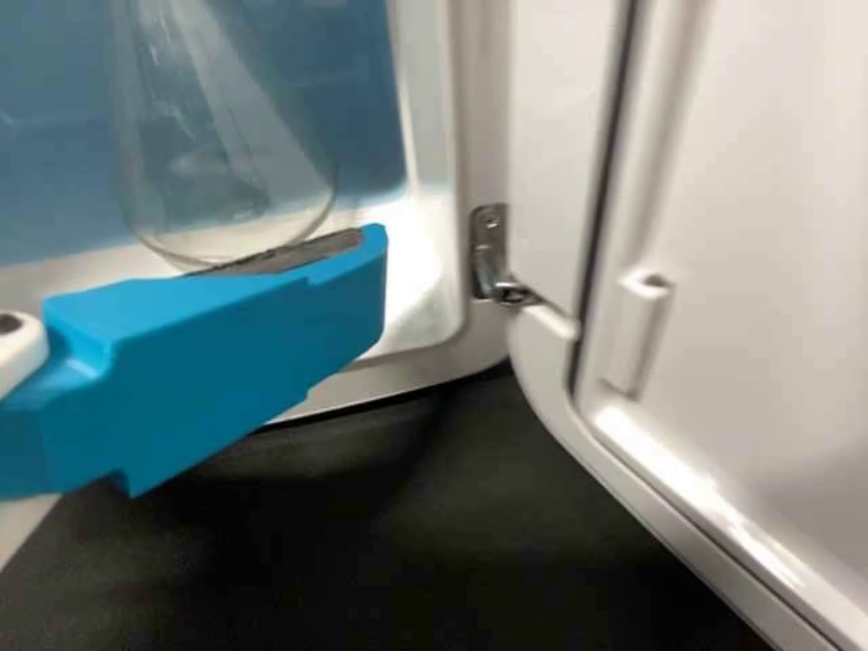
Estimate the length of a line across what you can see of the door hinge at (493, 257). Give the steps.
True size ≈ 2.9 cm
Opposite edges: (476, 207), (509, 305)
Size in pixels = √((509 - 476)² + (305 - 207)²) = 103 px
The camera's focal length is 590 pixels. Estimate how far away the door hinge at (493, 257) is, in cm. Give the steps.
Distance = focal length · true size / size in pixels = 590 · 2.9 / 103 = 16.6 cm
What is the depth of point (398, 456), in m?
0.200
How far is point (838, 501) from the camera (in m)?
0.118
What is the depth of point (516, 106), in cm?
13.7
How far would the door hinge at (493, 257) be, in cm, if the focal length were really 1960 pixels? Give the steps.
Distance = focal length · true size / size in pixels = 1960 · 2.9 / 103 = 55.2 cm
